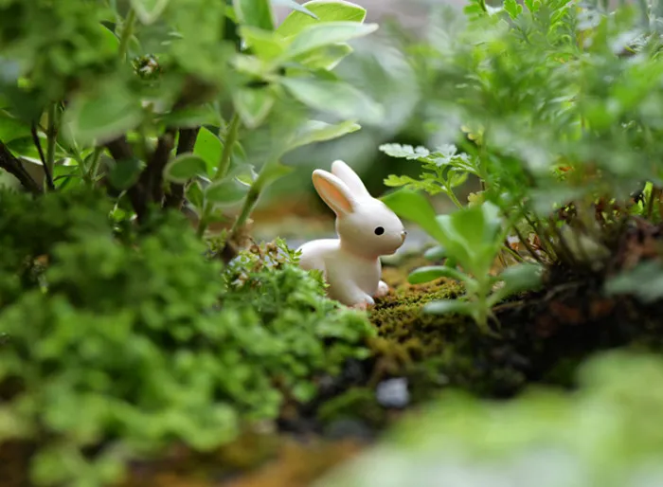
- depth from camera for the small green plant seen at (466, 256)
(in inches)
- 7.7in
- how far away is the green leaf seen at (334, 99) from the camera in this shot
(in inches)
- 7.1in
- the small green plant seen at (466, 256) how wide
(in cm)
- 3.1cm
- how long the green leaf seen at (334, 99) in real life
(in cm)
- 2.1cm
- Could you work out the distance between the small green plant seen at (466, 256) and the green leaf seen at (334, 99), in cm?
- 4.4cm
